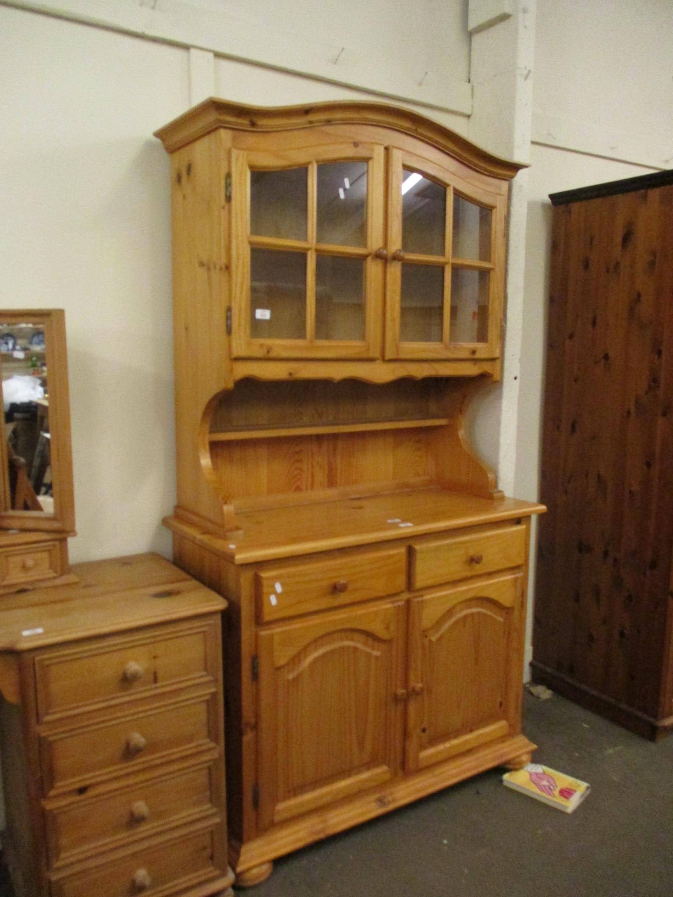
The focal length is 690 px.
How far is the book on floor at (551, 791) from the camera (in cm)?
212.1
